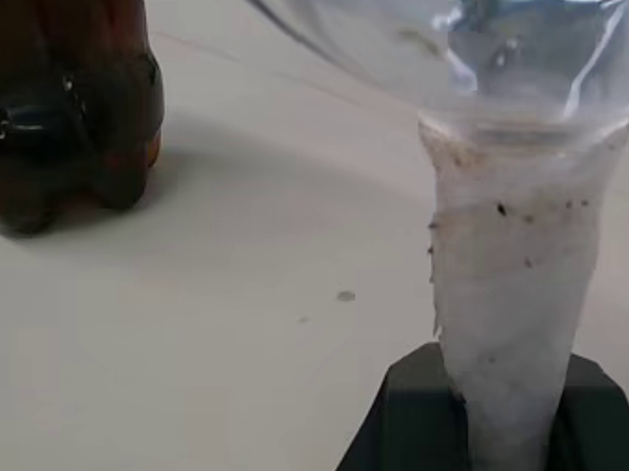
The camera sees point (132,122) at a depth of 21.4 cm.
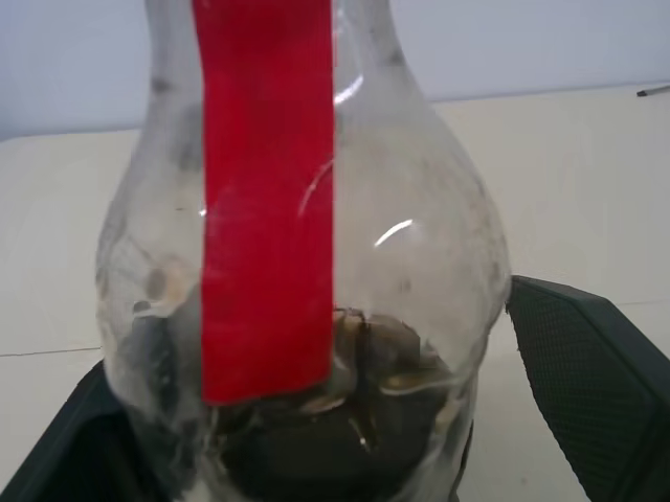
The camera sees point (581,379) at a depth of 6.8 cm.
